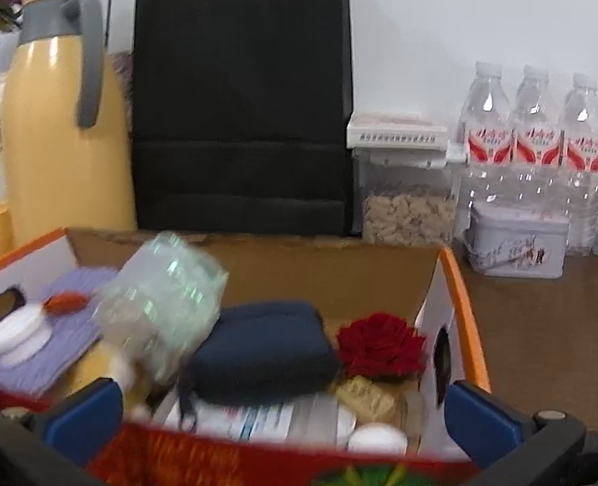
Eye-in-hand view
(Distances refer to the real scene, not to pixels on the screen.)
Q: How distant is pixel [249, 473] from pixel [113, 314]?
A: 4.3 inches
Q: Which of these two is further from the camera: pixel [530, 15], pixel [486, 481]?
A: pixel [530, 15]
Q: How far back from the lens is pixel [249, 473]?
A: 6.3 inches
